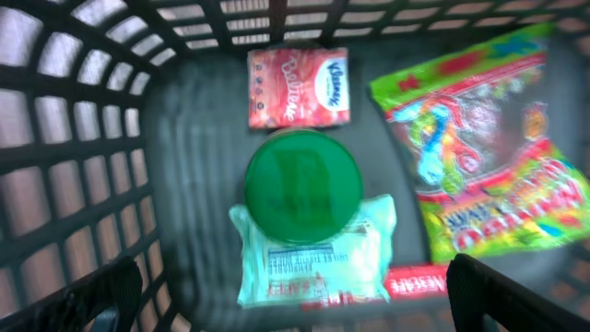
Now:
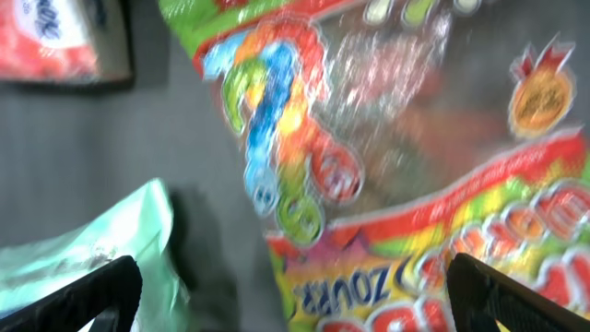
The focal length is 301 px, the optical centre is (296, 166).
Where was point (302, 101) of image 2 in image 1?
[453, 130]
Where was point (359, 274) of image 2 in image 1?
[480, 205]
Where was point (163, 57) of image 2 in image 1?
[361, 109]
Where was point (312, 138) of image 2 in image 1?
[458, 146]
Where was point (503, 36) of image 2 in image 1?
[525, 95]
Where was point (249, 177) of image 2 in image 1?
[425, 168]
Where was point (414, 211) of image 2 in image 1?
[503, 175]
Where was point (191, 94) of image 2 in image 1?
[377, 128]
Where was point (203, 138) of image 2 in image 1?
[383, 152]
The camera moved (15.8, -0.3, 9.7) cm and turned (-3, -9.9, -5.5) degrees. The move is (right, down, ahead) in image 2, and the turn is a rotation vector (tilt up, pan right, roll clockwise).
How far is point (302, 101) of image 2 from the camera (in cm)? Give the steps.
Same point in image 1: (453, 130)
Lens distortion: small
With the camera's turn undone = (453, 130) rotated by (3, 9.9, 5.5) degrees = (532, 129)
Disparity in x = 532 - 302 = 230 px
Pixels from centre = 532 - 296 = 236 px
Depth = (focal length × move right - pixels from centre × move ahead) / disparity = (301 × 15.8 - 236 × 9.7) / 230 = (4755.8 - 2289.2) / 230 = 2466.6 / 230 = 10.7 cm
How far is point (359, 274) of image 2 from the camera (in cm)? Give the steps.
Same point in image 1: (480, 205)
Lens distortion: small
With the camera's turn undone = (480, 205) rotated by (3, 9.9, 5.5) degrees = (554, 216)
Disparity in x = 554 - 359 = 195 px
Pixels from centre = 554 - 296 = 258 px
Depth = (focal length × move right - pixels from centre × move ahead) / disparity = (301 × 15.8 - 258 × 9.7) / 195 = (4755.8 - 2502.6) / 195 = 2253.2 / 195 = 11.6 cm
